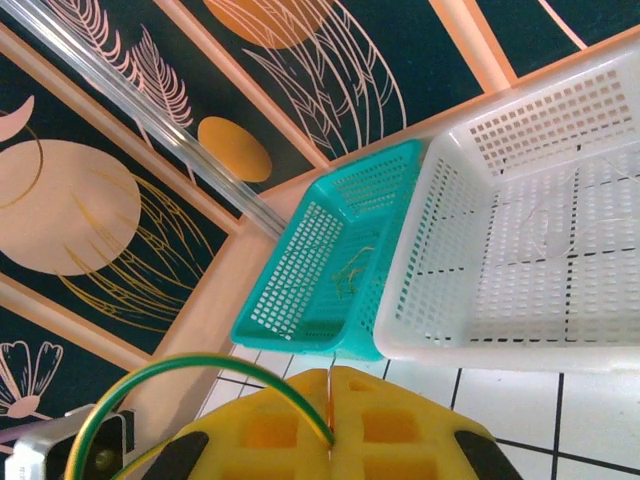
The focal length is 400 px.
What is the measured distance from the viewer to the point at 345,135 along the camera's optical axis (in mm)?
679

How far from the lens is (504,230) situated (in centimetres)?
49.7

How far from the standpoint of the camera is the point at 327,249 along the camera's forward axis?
73.4 cm

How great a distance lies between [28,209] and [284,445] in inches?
31.29

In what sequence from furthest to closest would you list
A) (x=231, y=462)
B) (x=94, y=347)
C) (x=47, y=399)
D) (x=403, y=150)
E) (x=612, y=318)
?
(x=94, y=347) → (x=47, y=399) → (x=403, y=150) → (x=612, y=318) → (x=231, y=462)

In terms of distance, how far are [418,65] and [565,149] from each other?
0.706 feet

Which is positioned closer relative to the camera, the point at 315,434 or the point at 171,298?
the point at 315,434

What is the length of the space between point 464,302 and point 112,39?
74.1 cm

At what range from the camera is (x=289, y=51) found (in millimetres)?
588

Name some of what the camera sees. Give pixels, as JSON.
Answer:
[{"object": "olive-yellow cord", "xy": [205, 361]}]

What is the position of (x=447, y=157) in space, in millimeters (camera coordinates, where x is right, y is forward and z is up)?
(174, 535, 118)

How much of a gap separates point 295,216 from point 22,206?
470 mm

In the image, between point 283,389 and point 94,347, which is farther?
point 94,347

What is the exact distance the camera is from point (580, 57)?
1.439 feet

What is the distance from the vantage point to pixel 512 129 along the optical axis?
501mm

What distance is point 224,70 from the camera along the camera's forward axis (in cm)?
66.6

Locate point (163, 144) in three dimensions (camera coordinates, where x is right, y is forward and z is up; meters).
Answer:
(-0.335, 0.844, 0.214)

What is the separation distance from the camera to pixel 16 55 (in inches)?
27.41
